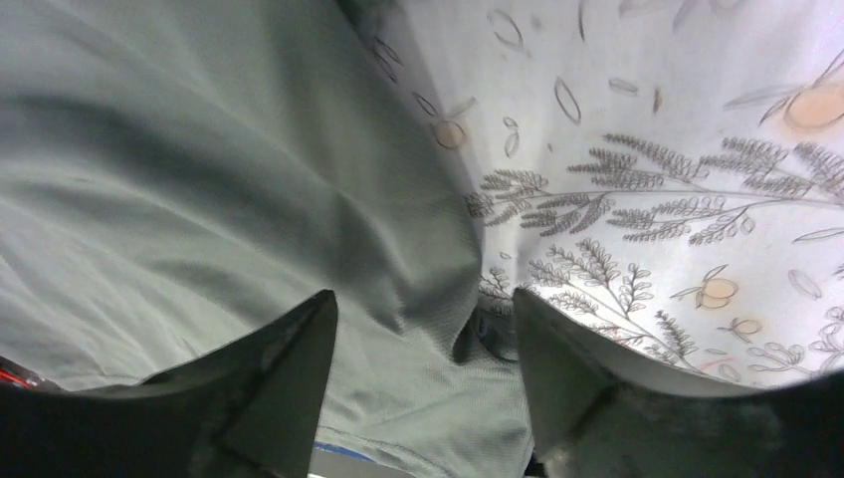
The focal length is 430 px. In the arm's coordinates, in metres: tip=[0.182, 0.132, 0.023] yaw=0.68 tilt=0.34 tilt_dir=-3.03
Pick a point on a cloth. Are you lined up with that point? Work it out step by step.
Cloth: at (227, 183)
Where the gripper would land: (430, 280)
Offset right in the picture ≈ -0.078 m
Offset up in the picture ≈ 0.026 m
Picture right, in the arm's axes = (cos(yaw), sin(yaw)) = (cos(0.68), sin(0.68)) = (0.778, 0.629)
Picture up, in the arm's axes = (-sin(yaw), cos(yaw)) = (-0.629, 0.778)
Move = offset right × picture right + offset up × picture up = -0.078 × (0.778, 0.629) + 0.026 × (-0.629, 0.778) = (-0.077, -0.029) m
Target = tip + move = (0.182, 0.132) + (-0.077, -0.029) = (0.105, 0.103) m
Distance to move = √((-0.077)² + (-0.029)²) = 0.082 m
Lined up (within 0.02 m)? 0.082 ≥ 0.02, so no
